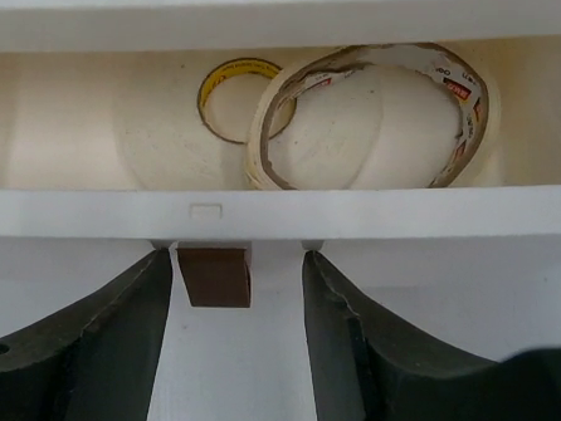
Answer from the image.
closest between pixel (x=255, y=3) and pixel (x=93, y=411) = pixel (x=93, y=411)
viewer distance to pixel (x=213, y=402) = 328mm
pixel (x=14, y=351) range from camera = 72mm
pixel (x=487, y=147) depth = 189mm
